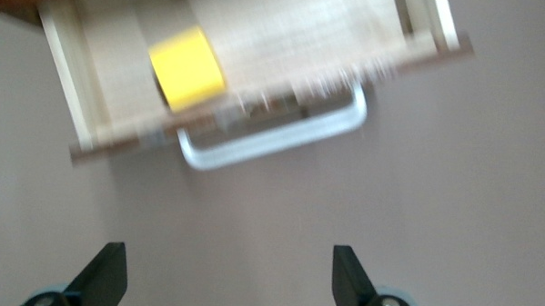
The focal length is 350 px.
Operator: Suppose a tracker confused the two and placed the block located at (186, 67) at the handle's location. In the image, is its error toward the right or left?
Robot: Right.
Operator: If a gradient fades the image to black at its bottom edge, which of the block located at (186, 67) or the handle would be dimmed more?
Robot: The handle.
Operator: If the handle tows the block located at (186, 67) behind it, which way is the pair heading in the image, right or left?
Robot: Right.
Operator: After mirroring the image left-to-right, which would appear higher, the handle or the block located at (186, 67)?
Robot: The block.
